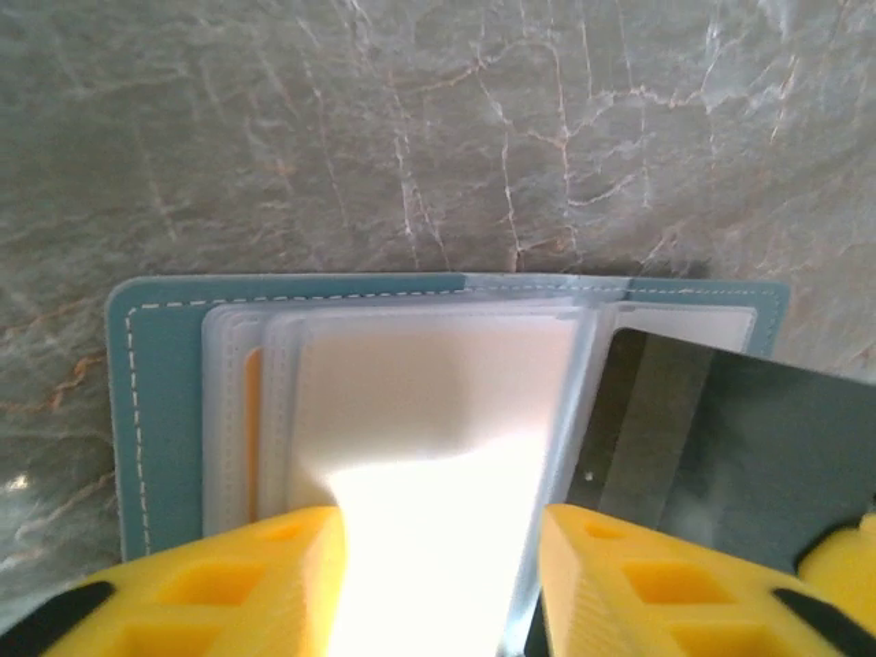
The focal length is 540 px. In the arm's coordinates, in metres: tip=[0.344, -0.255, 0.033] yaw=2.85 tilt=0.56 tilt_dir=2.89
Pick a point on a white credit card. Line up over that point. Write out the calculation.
White credit card: pixel (424, 397)
Going straight down, the gripper lands at: (415, 502)
Error right in the image ≈ 0.003 m
Error up in the image ≈ 0.021 m
Image right, in the arm's axes = (cos(yaw), sin(yaw)) = (cos(2.85), sin(2.85)) = (-0.958, 0.287)
Image up, in the arm's axes = (-sin(yaw), cos(yaw)) = (-0.287, -0.958)
Move = error right × image right + error up × image up = 0.003 × (-0.958, 0.287) + 0.021 × (-0.287, -0.958) = (-0.009, -0.019) m
Target = tip + move = (0.344, -0.255) + (-0.009, -0.019) = (0.335, -0.274) m
Length of the move = √((-0.009)² + (-0.019)²) = 0.021 m
Lined up before moving (within 0.02 m)? 0.021 ≥ 0.02, so no
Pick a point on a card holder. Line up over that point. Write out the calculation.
Card holder: pixel (153, 411)
Going straight down, the gripper lands at: (415, 502)
Error right in the image ≈ -0.037 m
Error up in the image ≈ 0.027 m
Image right, in the arm's axes = (cos(yaw), sin(yaw)) = (cos(2.85), sin(2.85)) = (-0.958, 0.287)
Image up, in the arm's axes = (-sin(yaw), cos(yaw)) = (-0.287, -0.958)
Move = error right × image right + error up × image up = -0.037 × (-0.958, 0.287) + 0.027 × (-0.287, -0.958) = (0.028, -0.036) m
Target = tip + move = (0.344, -0.255) + (0.028, -0.036) = (0.372, -0.291) m
Length of the move = √(0.028² + (-0.036)²) = 0.046 m
Lined up before moving (within 0.02 m)? 0.046 ≥ 0.02, so no
